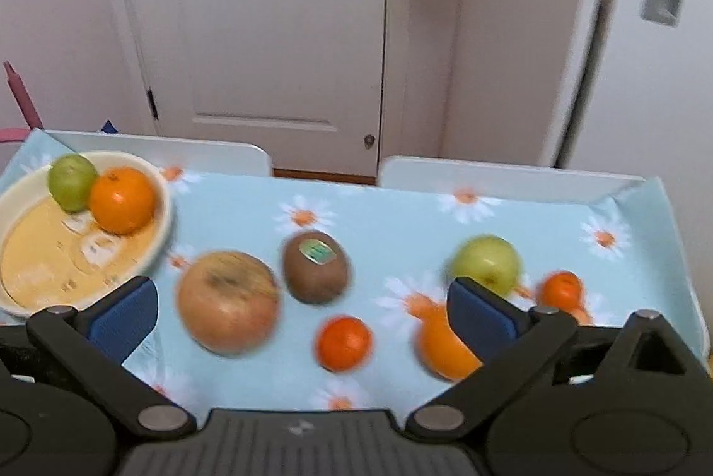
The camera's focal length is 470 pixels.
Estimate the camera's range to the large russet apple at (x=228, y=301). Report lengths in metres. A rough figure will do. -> 0.29 metres
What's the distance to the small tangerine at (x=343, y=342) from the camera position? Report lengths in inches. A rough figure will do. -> 12 inches
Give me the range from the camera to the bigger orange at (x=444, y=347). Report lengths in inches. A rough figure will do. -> 11 inches
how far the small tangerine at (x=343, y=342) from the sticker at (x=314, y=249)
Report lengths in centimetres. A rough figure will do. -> 8 centimetres
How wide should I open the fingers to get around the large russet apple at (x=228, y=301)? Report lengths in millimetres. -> 69 millimetres
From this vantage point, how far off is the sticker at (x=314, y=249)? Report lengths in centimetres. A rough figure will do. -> 35 centimetres
